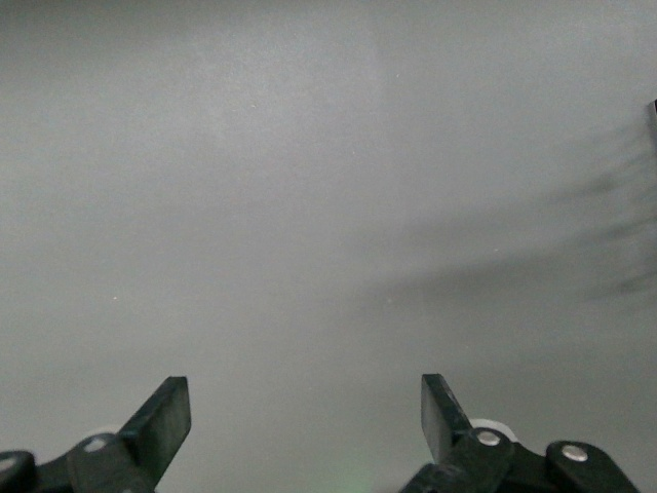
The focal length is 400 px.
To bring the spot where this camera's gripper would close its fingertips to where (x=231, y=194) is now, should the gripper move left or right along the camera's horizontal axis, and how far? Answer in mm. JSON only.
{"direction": "left", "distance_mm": 123}

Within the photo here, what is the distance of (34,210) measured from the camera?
1.814 ft

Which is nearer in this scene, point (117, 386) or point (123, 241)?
point (123, 241)

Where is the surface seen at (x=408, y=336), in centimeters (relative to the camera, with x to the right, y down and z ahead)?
(10.8, 12.1, 56.5)

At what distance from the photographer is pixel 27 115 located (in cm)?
52.0

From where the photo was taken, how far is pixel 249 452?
0.634 meters

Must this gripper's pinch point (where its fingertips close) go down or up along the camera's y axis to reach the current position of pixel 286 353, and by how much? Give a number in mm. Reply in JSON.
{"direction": "down", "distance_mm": 89}

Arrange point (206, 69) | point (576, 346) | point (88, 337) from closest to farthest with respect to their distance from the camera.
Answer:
1. point (206, 69)
2. point (576, 346)
3. point (88, 337)

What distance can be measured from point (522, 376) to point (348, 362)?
0.820 ft

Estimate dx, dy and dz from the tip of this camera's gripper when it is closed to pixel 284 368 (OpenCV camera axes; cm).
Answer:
(-5.9, 11.2, 42.7)

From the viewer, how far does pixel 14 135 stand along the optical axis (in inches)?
20.77

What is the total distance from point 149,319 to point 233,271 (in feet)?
0.504

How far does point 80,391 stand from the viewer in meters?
0.627

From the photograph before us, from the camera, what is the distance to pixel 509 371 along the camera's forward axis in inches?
22.34

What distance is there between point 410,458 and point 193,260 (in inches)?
17.57

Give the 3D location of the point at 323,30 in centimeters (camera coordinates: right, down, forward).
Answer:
(-0.9, -26.3, 47.1)

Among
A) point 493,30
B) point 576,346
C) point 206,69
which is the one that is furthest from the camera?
point 576,346

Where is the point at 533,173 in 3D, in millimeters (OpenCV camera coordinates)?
(254, -98, 498)

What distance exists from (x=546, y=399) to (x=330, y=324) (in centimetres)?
33.4

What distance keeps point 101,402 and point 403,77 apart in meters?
0.658

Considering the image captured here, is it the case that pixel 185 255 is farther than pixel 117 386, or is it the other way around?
pixel 117 386

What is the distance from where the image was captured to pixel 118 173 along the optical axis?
1.746ft

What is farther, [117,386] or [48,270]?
[117,386]

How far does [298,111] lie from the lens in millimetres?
497

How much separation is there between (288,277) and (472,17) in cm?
39.2

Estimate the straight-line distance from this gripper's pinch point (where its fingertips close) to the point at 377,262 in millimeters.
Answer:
386

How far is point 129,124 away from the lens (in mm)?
515
